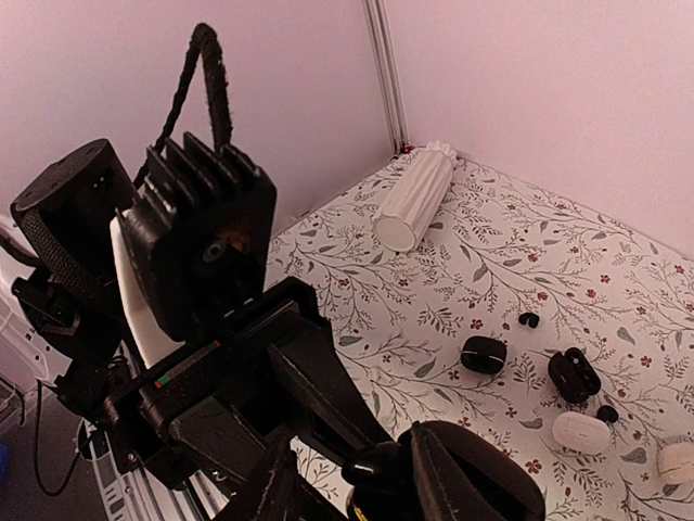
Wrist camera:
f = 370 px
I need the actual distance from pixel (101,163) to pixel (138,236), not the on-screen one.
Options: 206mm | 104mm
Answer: 104mm
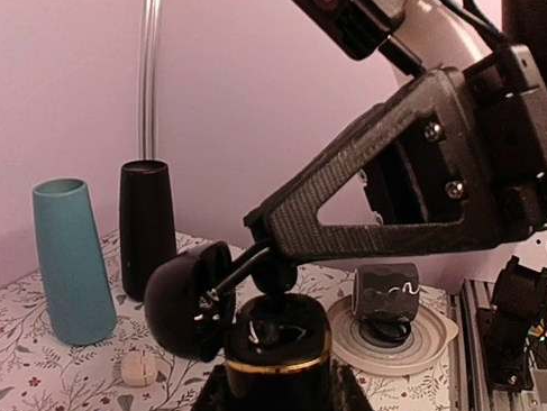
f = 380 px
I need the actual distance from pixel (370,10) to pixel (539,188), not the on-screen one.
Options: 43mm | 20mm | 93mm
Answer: 93mm
